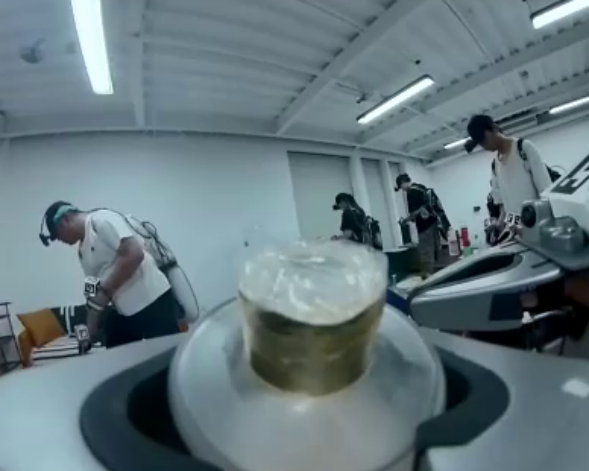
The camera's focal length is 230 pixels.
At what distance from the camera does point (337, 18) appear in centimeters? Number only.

154

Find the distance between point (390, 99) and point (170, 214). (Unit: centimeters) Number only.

325

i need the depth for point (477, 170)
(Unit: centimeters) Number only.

471

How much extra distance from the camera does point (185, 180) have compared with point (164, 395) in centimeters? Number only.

284

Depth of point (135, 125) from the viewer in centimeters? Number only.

242

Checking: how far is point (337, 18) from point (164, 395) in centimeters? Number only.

253

